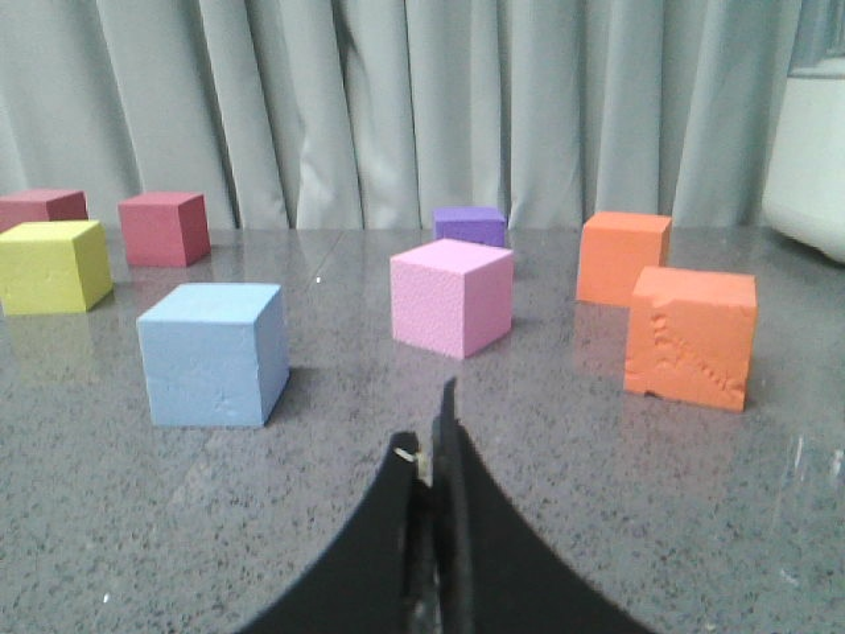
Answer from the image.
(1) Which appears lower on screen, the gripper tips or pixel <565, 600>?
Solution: Pixel <565, 600>.
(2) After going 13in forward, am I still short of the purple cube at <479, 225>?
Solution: Yep.
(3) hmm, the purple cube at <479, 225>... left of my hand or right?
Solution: right
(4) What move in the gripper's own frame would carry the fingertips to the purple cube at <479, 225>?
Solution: Right: 1.8in, down: 2.4in, forward: 17.1in.
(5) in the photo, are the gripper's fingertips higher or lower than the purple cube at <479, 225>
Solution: Lower.
